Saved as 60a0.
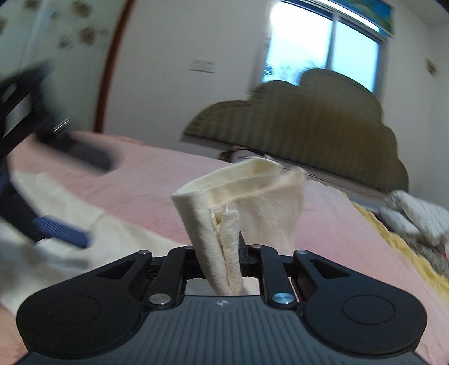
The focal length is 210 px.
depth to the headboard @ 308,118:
1.4 meters
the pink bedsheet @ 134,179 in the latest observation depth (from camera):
0.5 meters
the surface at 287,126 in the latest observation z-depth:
1.4 meters
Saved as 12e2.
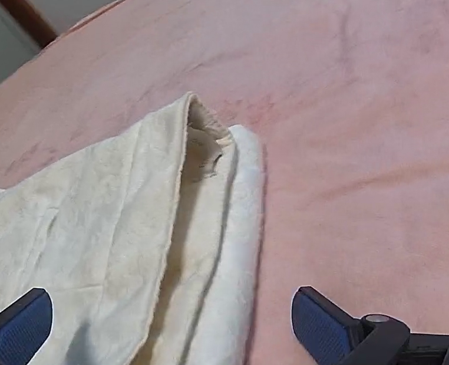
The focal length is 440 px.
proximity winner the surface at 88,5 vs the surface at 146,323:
the surface at 146,323
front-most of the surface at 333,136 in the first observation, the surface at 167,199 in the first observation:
the surface at 167,199 in the first observation
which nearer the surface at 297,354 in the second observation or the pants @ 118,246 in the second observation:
the surface at 297,354 in the second observation
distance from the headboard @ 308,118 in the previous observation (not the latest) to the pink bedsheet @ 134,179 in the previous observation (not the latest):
1.3 meters
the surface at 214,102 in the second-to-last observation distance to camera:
1.4 meters
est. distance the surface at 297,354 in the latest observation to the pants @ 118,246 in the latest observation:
0.1 meters
